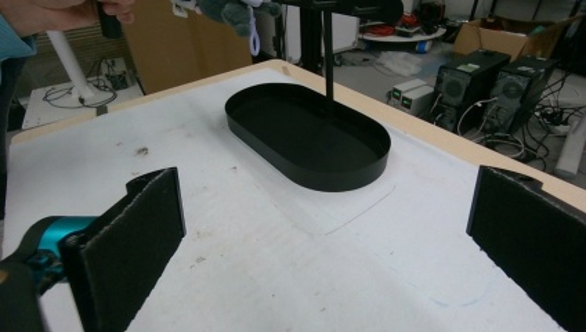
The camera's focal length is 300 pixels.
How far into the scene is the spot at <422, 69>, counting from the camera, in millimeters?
2375 mm
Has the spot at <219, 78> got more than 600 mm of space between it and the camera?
yes
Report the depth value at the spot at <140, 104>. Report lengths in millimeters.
612 mm
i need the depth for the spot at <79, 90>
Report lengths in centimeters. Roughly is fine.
211 cm
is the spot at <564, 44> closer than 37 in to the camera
no
